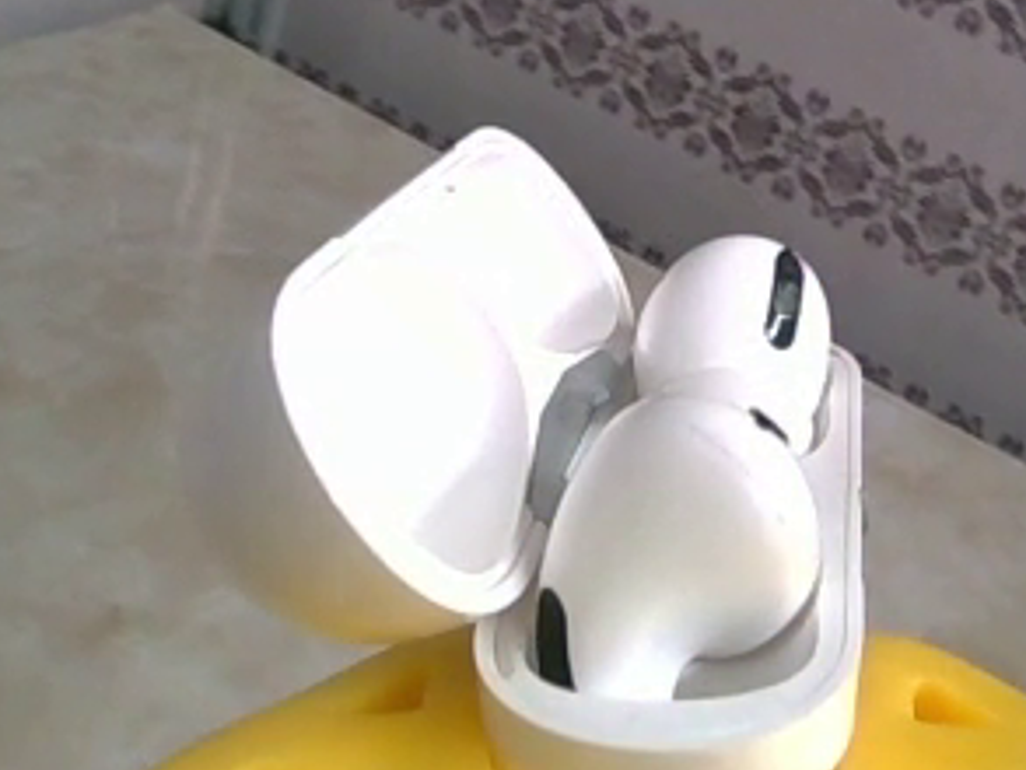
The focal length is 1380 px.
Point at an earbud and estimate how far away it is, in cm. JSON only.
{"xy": [684, 544], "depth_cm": 7.0}
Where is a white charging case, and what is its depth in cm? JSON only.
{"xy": [425, 393], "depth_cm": 7.9}
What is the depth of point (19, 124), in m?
0.684
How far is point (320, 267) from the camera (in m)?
0.078
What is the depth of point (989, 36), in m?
0.724
